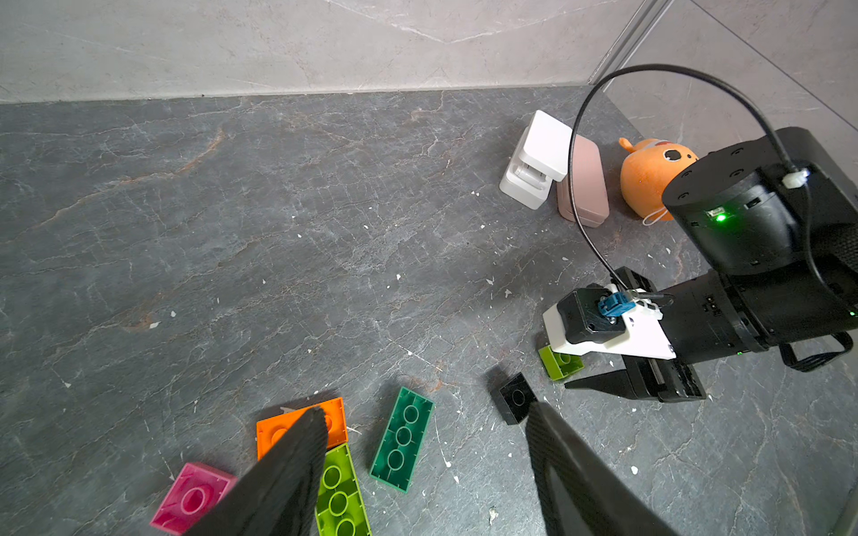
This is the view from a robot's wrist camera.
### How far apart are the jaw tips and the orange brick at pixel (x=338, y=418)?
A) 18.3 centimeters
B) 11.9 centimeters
A

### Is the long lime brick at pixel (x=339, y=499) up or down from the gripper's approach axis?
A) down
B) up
A

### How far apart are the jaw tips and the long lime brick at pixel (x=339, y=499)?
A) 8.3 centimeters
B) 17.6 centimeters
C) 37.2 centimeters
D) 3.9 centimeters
B

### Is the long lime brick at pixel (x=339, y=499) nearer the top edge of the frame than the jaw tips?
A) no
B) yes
A

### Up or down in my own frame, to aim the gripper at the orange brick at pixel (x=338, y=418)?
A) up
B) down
B

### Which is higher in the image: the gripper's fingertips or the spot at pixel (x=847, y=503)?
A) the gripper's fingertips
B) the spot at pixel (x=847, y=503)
A

